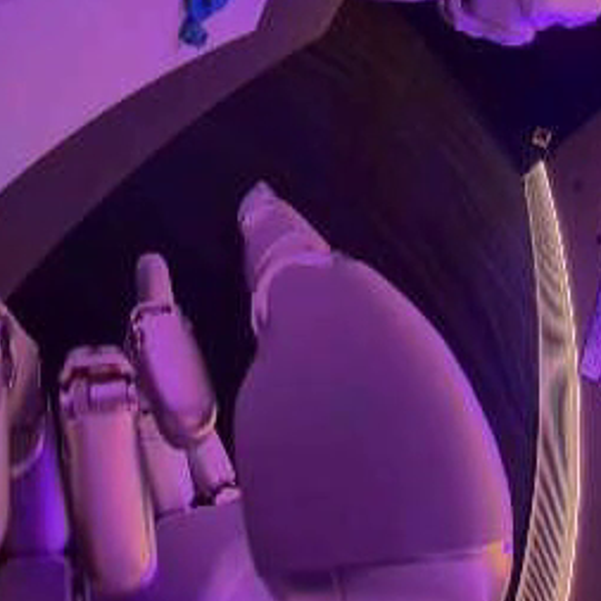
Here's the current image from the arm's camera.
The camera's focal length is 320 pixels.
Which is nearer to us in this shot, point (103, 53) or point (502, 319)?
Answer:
point (103, 53)
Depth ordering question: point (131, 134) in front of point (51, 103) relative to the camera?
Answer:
no
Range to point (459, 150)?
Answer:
~179 centimetres
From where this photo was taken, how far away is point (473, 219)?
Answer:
~160 centimetres
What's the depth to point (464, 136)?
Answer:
~190 centimetres
